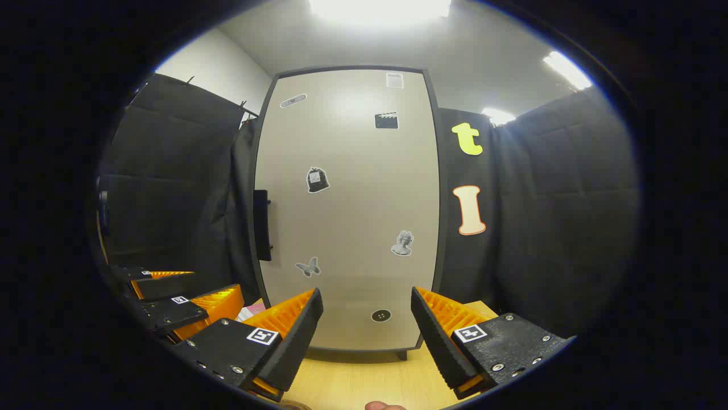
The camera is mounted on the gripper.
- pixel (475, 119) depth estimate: 85 cm
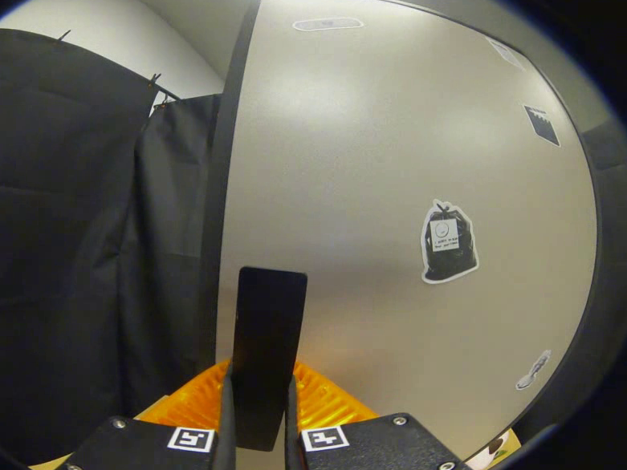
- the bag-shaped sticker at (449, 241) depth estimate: 15 cm
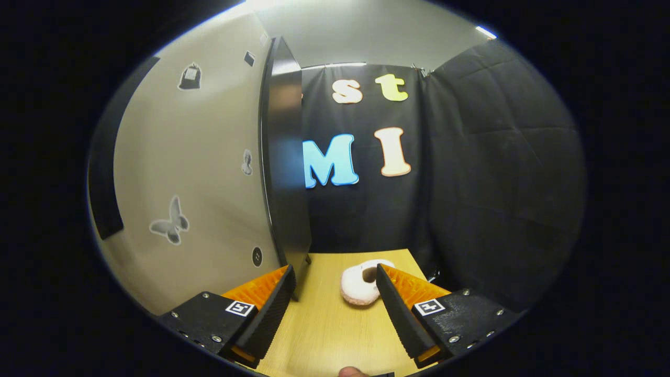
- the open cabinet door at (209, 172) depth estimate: 16 cm
